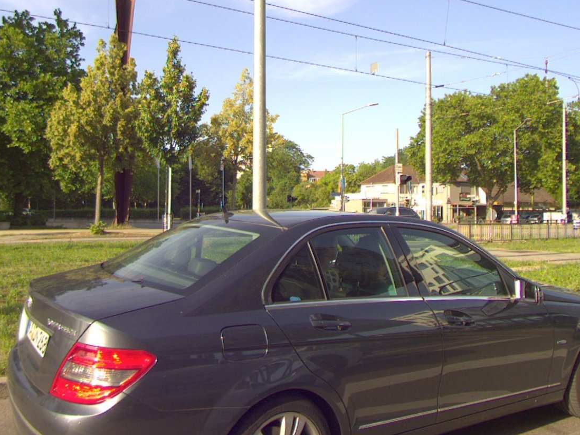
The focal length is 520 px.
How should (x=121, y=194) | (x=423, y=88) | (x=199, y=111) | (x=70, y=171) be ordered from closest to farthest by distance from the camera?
(x=199, y=111) < (x=423, y=88) < (x=70, y=171) < (x=121, y=194)

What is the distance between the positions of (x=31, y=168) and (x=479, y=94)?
1893 inches

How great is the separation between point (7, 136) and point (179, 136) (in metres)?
24.8

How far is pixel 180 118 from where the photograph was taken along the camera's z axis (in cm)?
1664

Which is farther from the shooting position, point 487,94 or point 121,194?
point 487,94

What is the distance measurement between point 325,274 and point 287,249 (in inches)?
48.9

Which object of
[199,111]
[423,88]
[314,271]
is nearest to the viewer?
[314,271]

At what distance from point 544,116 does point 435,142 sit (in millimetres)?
11677

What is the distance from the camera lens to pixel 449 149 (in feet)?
197

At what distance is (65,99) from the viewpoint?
30007mm

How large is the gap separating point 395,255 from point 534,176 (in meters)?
63.9

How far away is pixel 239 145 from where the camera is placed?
120 ft

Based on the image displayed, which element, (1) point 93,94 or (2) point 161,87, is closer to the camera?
(2) point 161,87

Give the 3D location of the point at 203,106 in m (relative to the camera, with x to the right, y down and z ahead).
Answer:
(-2.99, -3.65, 17.41)

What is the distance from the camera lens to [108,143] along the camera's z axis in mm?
30534

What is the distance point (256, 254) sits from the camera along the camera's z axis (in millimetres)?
2573

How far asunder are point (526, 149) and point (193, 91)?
53309mm

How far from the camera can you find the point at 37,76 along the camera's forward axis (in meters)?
33.3

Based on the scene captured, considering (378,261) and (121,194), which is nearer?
(378,261)

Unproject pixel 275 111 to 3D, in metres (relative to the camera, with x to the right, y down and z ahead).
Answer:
(-1.09, -7.12, 36.22)

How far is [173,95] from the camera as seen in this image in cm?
1560

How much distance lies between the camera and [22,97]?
3250 cm

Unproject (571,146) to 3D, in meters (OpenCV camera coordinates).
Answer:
(36.51, -9.10, 73.77)
